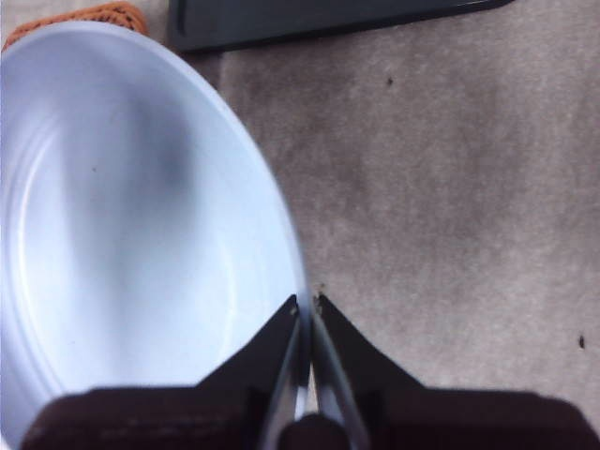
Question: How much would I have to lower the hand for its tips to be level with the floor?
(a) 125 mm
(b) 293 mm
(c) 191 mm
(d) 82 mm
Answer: a

